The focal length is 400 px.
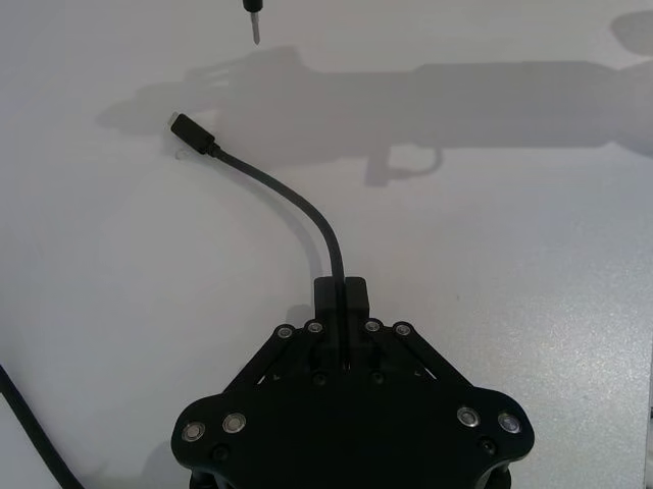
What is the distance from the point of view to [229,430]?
9.8 cm

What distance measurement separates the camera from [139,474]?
0.506 feet

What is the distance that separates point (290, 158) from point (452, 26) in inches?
6.57

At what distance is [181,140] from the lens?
24.5cm

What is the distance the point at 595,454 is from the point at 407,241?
11.4cm

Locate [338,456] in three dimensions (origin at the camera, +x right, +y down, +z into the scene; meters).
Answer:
(0.003, 0.048, 0.091)

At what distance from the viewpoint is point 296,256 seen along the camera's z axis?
200 millimetres

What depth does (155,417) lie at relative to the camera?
0.540 ft

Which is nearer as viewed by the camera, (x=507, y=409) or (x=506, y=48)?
(x=507, y=409)

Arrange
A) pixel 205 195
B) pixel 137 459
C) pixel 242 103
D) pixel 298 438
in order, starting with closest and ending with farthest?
pixel 298 438 → pixel 137 459 → pixel 205 195 → pixel 242 103

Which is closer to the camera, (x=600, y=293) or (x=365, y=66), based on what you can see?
(x=600, y=293)

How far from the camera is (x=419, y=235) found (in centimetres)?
20.3

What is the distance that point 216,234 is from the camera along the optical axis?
209 millimetres

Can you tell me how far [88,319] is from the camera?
0.620 ft

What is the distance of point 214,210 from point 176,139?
63 mm

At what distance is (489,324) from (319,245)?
0.087m

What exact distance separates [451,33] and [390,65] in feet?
0.191

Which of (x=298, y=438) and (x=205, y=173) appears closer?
(x=298, y=438)

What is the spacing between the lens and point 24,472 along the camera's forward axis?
0.510ft

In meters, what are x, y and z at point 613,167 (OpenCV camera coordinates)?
(0.160, -0.044, 0.220)

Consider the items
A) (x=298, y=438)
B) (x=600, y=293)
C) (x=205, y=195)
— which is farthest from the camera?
(x=205, y=195)

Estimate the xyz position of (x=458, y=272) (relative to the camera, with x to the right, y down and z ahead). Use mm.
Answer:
(64, 13, 192)

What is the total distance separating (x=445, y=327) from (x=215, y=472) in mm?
120
